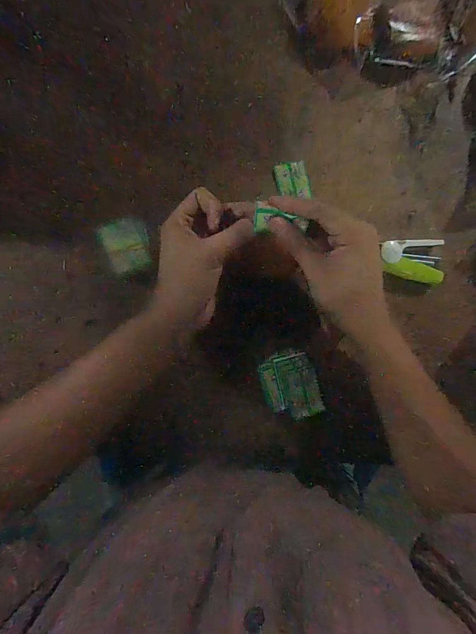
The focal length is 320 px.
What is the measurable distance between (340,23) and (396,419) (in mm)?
438

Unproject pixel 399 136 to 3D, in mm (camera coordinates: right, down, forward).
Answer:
(192, -216, 383)

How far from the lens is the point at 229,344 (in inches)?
13.86

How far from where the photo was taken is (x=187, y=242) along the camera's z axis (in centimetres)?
29.4

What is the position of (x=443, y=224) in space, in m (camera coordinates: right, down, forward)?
(0.245, -0.110, 0.383)

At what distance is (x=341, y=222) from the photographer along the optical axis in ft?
0.919

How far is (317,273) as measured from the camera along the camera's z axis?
303 millimetres

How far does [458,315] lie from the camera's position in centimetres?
40.2

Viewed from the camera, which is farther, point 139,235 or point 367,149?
point 367,149

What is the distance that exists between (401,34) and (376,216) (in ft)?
0.679

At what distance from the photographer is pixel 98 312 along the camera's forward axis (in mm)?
305

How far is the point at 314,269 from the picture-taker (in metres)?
0.301

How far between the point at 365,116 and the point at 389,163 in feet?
0.205

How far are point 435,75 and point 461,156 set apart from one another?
9.7cm

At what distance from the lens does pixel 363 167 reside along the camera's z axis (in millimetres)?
381

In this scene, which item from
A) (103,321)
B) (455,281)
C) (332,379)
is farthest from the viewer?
(455,281)

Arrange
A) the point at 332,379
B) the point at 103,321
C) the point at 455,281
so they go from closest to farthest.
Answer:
the point at 103,321, the point at 332,379, the point at 455,281

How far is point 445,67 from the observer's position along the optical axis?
1.230ft

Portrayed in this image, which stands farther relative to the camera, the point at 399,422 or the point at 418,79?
the point at 418,79

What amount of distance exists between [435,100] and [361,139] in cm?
10.4

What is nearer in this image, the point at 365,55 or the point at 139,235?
the point at 139,235

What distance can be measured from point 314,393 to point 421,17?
44.2 cm

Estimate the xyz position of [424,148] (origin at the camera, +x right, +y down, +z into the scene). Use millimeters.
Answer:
(224, -203, 385)
